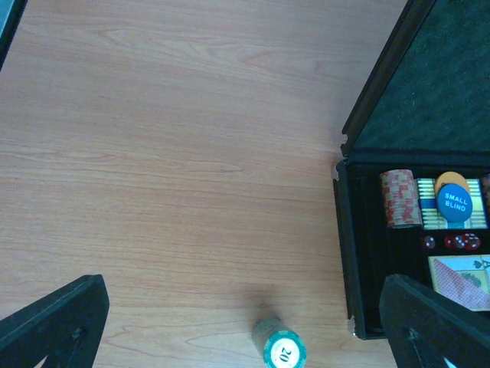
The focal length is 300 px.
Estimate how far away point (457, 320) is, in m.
0.063
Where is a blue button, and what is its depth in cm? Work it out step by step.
Pixel: (455, 205)
Endpoints: (454, 184), (454, 221)
Size in the image = 221 - 184 = 37 px
Real size ~ 4.7 cm
Distance from the camera = focal length * real size / size in the image = 300 * 4.7 / 37 = 38.1 cm
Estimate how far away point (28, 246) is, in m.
0.327
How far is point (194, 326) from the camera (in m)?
0.326
